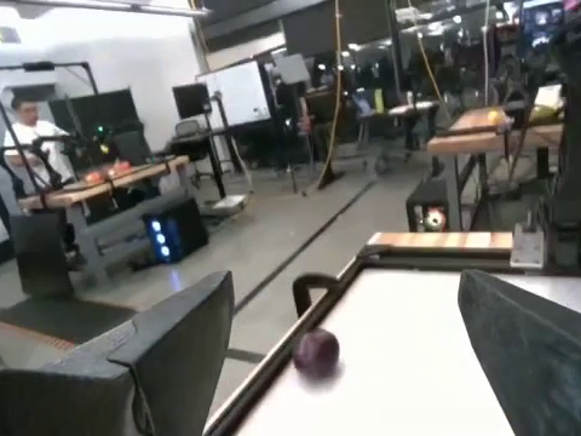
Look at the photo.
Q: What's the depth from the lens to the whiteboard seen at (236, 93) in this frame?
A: About 17.5 feet
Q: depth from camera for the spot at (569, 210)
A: About 1.9 feet
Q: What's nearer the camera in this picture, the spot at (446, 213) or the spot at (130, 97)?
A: The spot at (446, 213)
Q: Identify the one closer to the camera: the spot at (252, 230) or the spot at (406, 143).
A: The spot at (252, 230)
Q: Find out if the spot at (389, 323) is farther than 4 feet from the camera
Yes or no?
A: No
